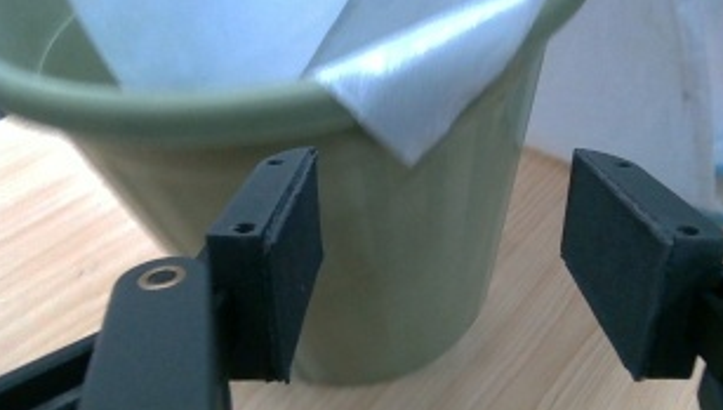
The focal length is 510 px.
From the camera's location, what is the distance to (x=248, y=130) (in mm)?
130

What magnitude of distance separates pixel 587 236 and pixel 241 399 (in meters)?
0.229

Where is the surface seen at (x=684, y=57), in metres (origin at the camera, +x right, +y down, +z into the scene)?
(0.176, -0.080, 0.260)

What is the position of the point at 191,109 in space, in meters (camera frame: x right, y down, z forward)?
(-0.041, -0.023, 0.129)

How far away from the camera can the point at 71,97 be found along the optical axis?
0.438 feet

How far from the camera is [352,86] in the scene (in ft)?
0.419

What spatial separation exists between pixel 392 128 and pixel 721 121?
11.07 inches

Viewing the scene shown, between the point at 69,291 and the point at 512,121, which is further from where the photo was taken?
the point at 69,291

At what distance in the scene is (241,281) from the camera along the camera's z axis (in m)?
0.080

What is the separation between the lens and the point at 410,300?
0.218 metres

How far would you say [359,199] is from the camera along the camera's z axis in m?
0.162

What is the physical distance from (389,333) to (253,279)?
16.3cm

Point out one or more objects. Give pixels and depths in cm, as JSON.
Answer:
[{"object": "bucket wall", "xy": [422, 248], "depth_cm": 19.3}]

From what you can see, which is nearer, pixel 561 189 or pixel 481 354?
pixel 481 354

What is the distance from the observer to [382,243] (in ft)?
0.596

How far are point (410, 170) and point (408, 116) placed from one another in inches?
1.14

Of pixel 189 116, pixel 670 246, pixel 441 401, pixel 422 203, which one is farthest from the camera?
pixel 441 401

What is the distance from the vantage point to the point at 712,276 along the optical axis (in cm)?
7.4
